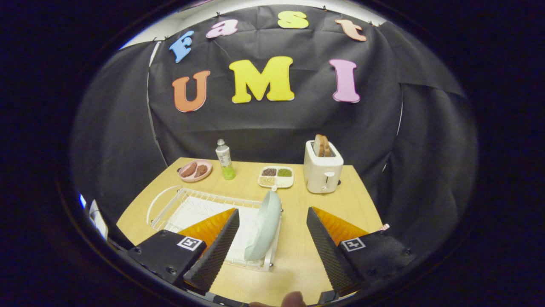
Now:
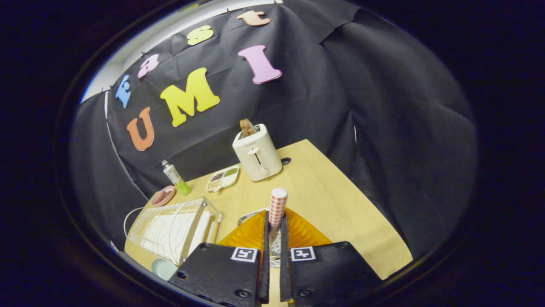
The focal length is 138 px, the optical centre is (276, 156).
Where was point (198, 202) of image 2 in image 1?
[266, 202]
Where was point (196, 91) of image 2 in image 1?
[274, 79]
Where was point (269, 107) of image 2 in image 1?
[334, 124]
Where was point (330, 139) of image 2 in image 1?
[364, 169]
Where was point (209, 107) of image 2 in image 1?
[280, 99]
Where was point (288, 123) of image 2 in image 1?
[341, 144]
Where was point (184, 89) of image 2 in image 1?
[260, 70]
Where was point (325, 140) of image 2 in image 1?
[360, 168]
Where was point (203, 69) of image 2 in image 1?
[289, 59]
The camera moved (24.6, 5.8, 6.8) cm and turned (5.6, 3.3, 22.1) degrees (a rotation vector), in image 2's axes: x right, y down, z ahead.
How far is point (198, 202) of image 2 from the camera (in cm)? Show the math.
Same point in image 1: (266, 202)
Lens distortion: too large to triangulate
Estimated depth ≈ 32.9 cm
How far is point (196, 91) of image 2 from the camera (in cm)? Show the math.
Same point in image 1: (274, 79)
Lens distortion: too large to triangulate
Estimated depth ≈ 60.3 cm
